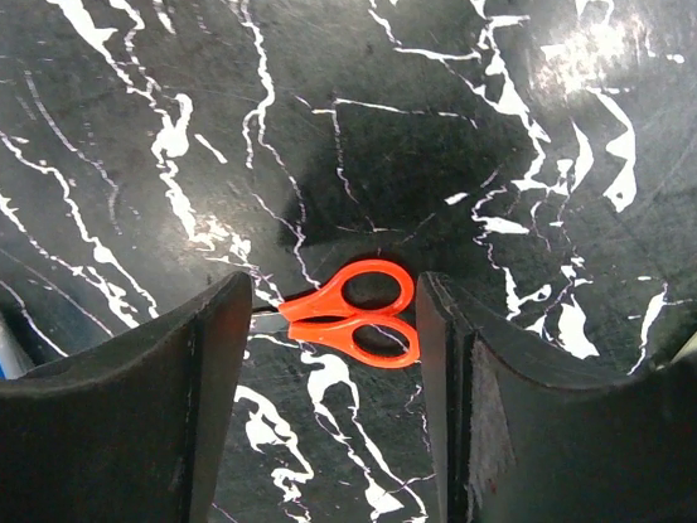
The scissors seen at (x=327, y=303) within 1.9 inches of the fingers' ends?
yes

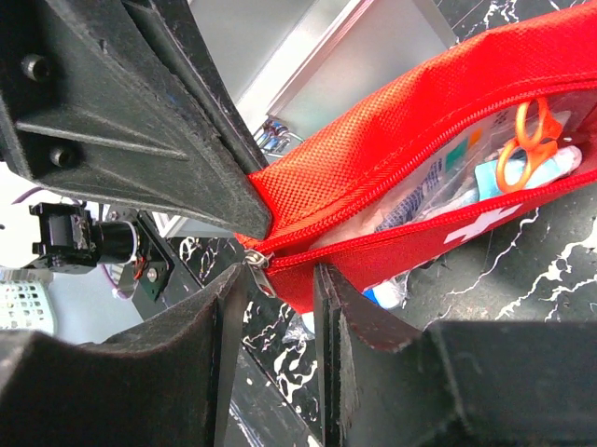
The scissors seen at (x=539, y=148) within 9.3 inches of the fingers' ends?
yes

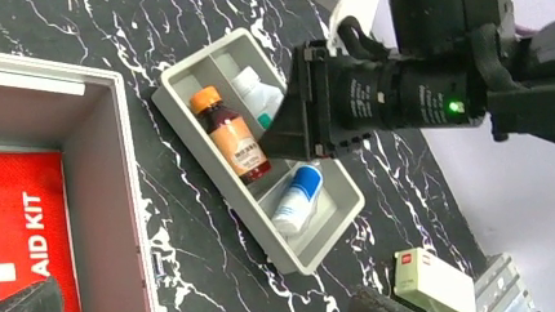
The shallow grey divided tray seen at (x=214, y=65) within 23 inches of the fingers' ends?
yes

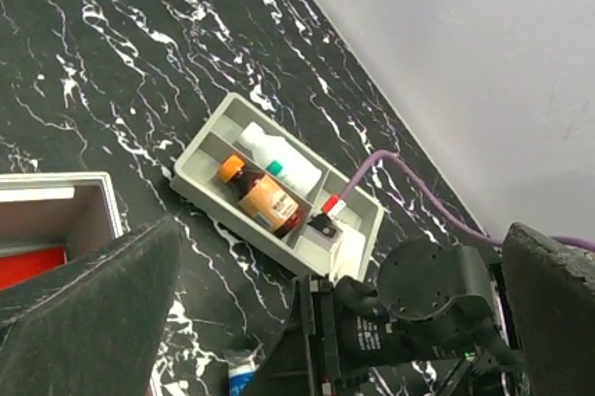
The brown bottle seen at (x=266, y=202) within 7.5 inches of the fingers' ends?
no

